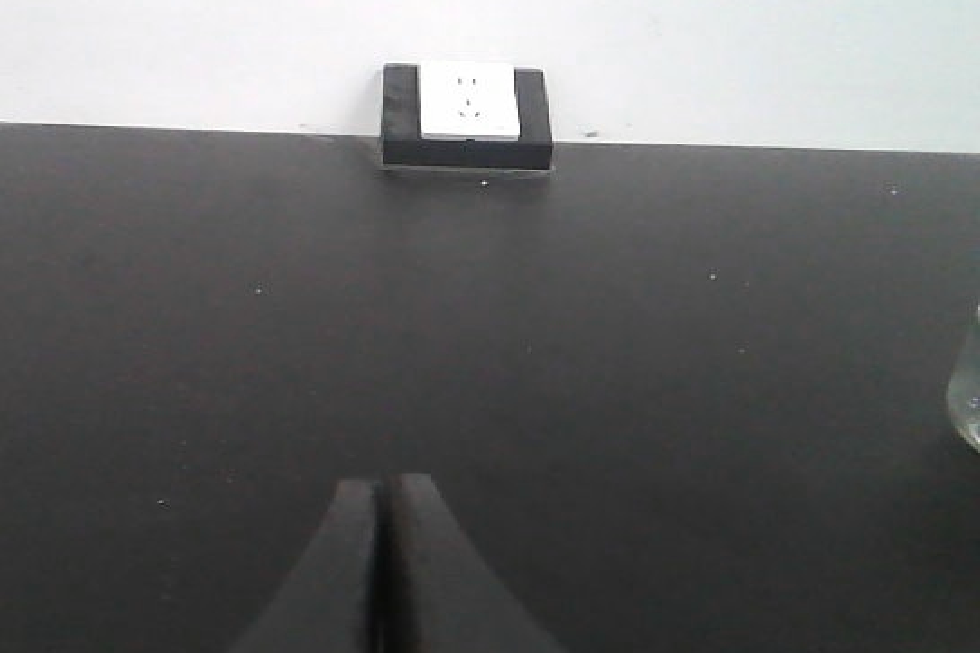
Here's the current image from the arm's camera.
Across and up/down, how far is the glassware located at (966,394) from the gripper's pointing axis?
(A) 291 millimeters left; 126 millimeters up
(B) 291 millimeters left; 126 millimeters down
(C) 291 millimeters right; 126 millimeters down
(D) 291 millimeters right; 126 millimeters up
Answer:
C
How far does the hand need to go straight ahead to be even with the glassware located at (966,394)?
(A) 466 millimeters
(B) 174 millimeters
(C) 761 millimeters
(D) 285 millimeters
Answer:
D
